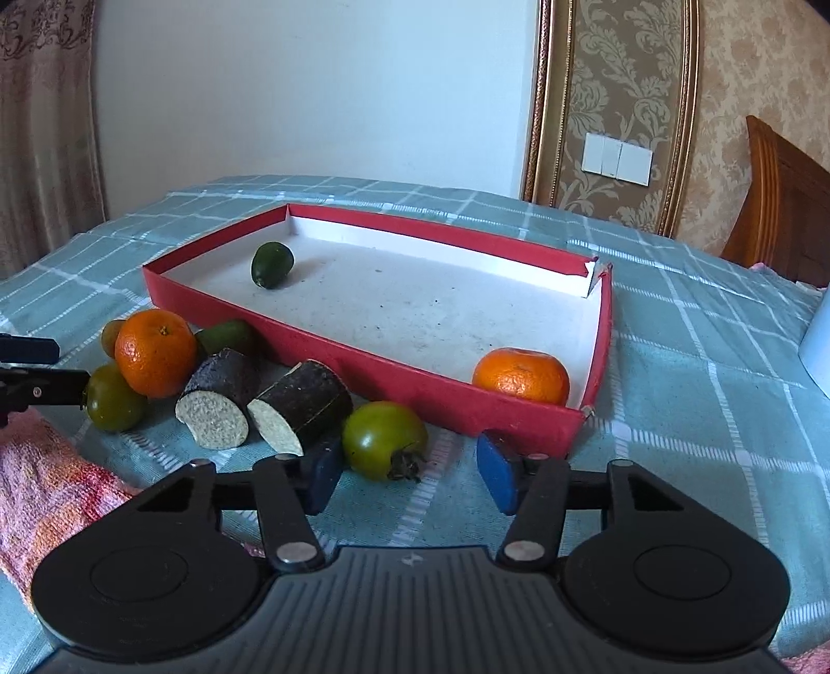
gripper aperture needed for the green persimmon-like fruit at (384, 438)? (in millimetres) Answer in JSON.
Answer:
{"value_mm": 33}
I need to know which of the tangerine at (522, 376) and the dark green fruit at (273, 265) is farther from the camera. Answer in JSON.
Answer:
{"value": "dark green fruit"}
